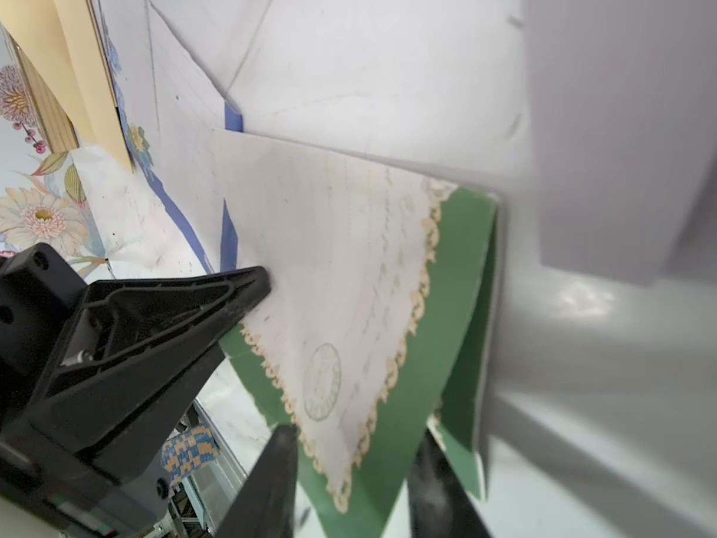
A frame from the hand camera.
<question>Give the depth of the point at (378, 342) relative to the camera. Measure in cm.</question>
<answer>The distance from the camera to the point at (378, 342) is 10.3 cm.</answer>
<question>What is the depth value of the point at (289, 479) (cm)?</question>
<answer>Measured from the camera, the point at (289, 479) is 9.4 cm away.</answer>
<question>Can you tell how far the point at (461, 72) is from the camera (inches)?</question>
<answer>The camera sees the point at (461, 72) at a depth of 2.6 in.</answer>
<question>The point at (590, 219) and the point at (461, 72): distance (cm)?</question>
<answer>In the real scene, the point at (590, 219) and the point at (461, 72) are separated by 3.1 cm, point to point.</answer>
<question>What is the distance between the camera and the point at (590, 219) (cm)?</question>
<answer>In this image, the depth of the point at (590, 219) is roughly 6.3 cm.</answer>
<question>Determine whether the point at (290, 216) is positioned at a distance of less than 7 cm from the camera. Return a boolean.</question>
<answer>False</answer>
